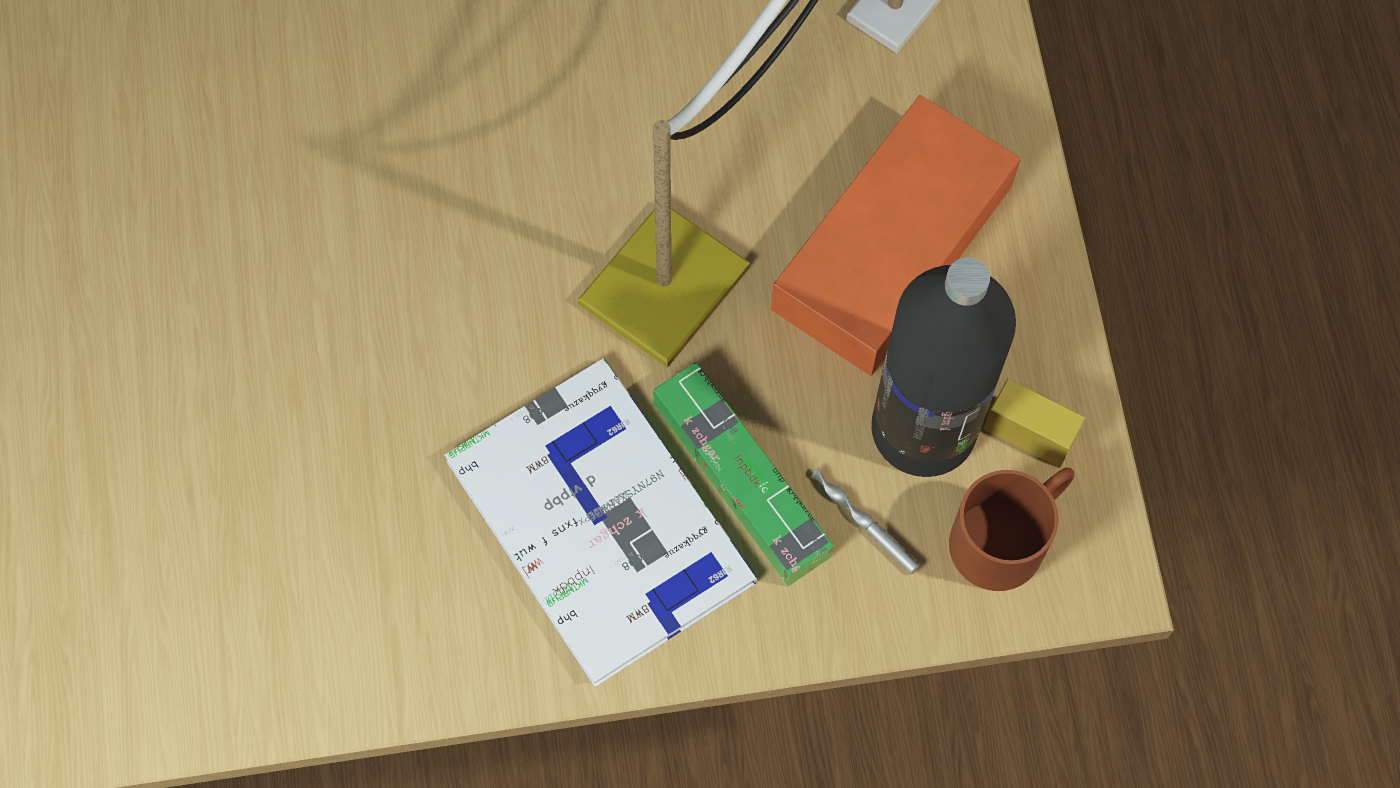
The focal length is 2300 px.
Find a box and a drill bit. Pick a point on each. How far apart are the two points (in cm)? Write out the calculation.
Box: at (893, 231), depth ≈ 190.2 cm
Drill bit: at (869, 525), depth ≈ 186.0 cm
Gap across the image ≈ 24.2 cm
Depth gap = 190.2 − 186.0 = 4.2 cm
Total distance = √(gap across the image² + depth gap²) = √(24.2² + 4.2²) = 24.6 cm
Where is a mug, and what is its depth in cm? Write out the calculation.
Position in the image: (1006, 527)
Edge pixels: (984, 588), (1023, 473)
Span in pixels = √((1023 − 984)² + (588 − 473)²) = 121 px
True span ≈ 9.7 cm
Distance from the camera = focal length × true span / span in pixels = 2300 × 9.7 / 121 = 184.4 cm
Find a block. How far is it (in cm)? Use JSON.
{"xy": [1034, 422], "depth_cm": 185.2}
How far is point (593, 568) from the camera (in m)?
1.840
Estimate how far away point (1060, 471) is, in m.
1.820
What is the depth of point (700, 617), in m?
1.843
